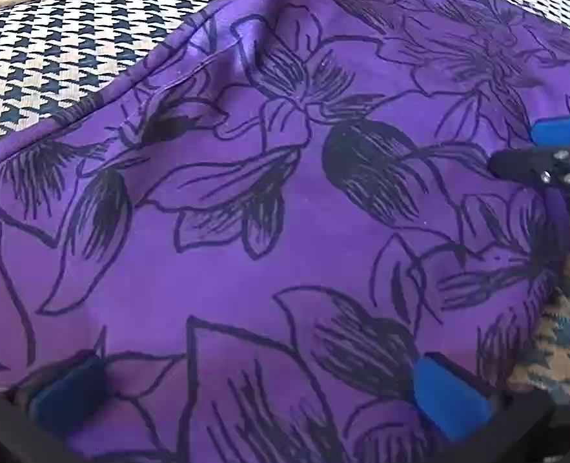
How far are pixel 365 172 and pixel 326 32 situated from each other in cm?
10.0

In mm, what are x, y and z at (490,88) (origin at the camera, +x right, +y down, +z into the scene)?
(110, -76, 234)

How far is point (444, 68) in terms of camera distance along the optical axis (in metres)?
0.241

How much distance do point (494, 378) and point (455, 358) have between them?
17mm

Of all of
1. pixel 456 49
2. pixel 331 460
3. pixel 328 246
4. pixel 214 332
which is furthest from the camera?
pixel 456 49

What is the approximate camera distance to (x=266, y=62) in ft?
0.792

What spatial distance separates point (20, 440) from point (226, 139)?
0.552 ft

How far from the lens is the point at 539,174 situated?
0.186 m

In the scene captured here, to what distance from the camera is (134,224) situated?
17.9cm

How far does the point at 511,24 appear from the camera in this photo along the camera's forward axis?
312 mm

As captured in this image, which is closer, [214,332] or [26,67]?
[214,332]

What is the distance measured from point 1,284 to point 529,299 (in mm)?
201

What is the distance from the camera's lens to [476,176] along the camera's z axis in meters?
0.202

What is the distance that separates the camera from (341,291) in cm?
16.3

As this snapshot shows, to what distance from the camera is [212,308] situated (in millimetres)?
159

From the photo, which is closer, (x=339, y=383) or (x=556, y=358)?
(x=339, y=383)

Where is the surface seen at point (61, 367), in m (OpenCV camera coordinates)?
(-0.057, 0.035, 0.110)
